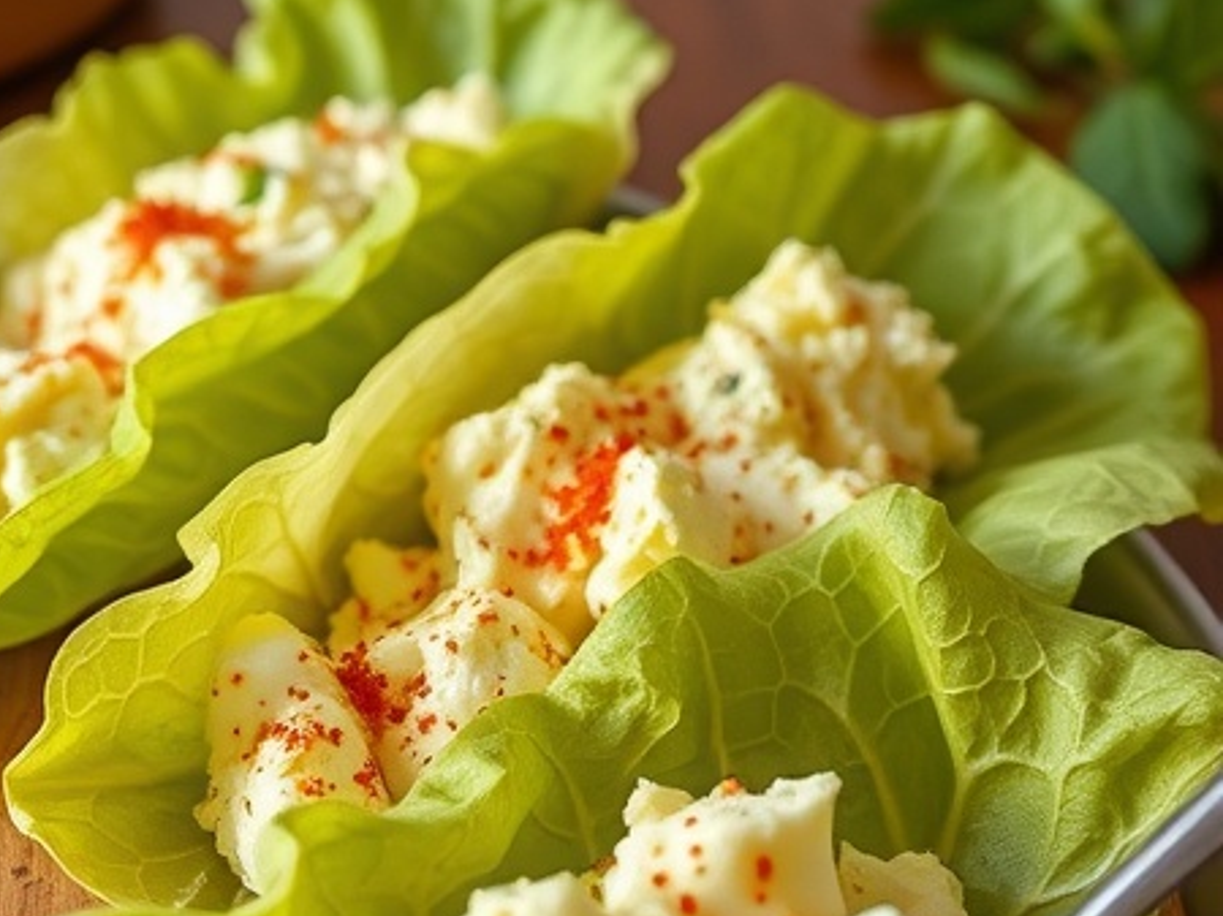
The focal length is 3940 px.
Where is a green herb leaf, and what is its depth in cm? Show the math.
Position in the image: (1148, 167)
Edge pixels: (1112, 91), (1194, 262)
Apparent span = sqrt((1194 - 1112)^2 + (262 - 91)^2) = 190 px
Actual span: about 3.2 cm
Distance from the camera = focal length * actual span / apparent span = 3940 * 3.2 / 190 = 66.4 cm
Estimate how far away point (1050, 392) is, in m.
0.565
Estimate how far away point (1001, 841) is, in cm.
45.4
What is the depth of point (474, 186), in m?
0.558
